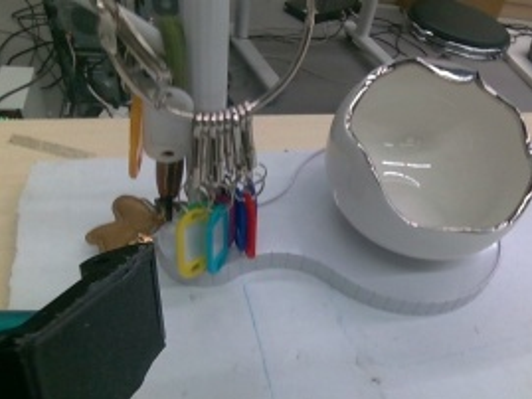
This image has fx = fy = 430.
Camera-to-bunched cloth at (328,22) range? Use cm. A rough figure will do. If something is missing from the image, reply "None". None
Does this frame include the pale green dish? no
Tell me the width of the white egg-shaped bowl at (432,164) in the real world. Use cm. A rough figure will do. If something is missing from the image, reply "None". 13
